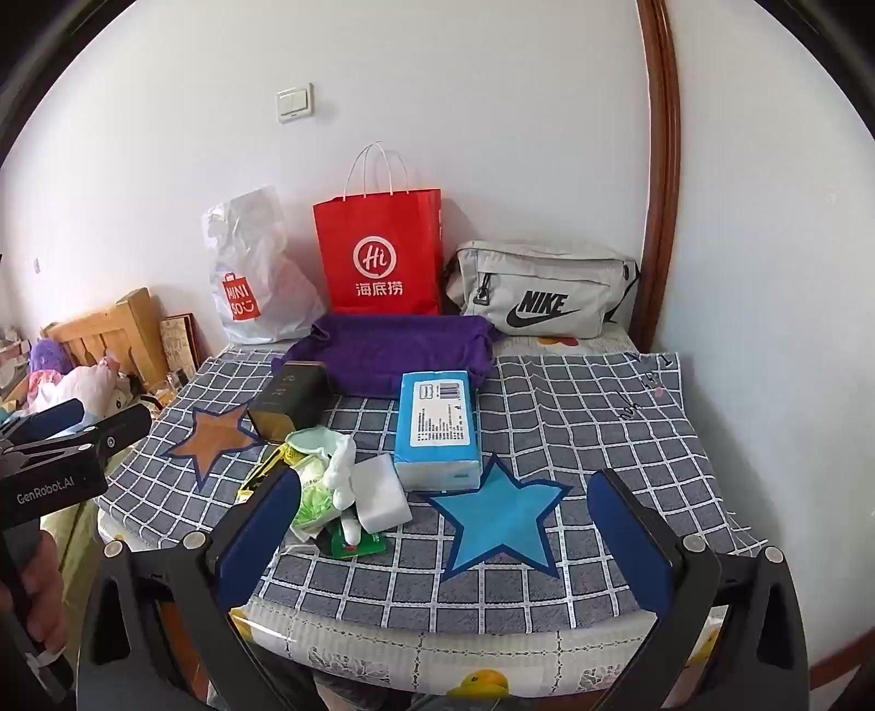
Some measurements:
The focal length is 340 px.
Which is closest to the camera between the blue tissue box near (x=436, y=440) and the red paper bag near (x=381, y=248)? It looks like the blue tissue box is nearer.
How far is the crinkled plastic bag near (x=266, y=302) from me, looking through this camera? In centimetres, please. 57.7 cm.
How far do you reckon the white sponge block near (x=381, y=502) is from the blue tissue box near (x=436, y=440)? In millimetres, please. Straight line: 88 mm.
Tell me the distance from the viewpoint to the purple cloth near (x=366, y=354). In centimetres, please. The depth is 60.3 cm.
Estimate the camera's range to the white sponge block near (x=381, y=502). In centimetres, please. It's roughly 31.9 cm from the lens.
